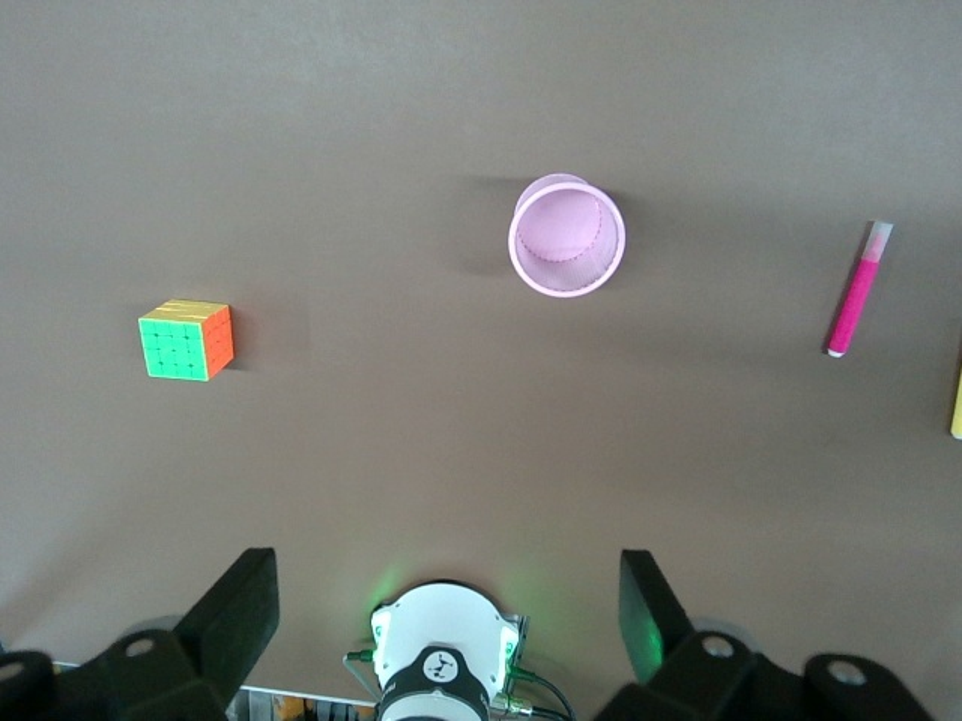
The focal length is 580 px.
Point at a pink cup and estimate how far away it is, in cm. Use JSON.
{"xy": [567, 239], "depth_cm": 54.1}
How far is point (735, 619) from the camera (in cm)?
72.7
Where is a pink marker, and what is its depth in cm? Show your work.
Position in the image: (857, 290)
Endpoints: (833, 357), (884, 222)
Size in pixels = sqrt((884 - 833)^2 + (357 - 222)^2) = 144 px
True size: about 13.2 cm
Depth = focal length * true size / size in pixels = 580 * 13.2 / 144 = 53.2 cm
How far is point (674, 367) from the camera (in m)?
0.595
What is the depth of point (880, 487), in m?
0.642
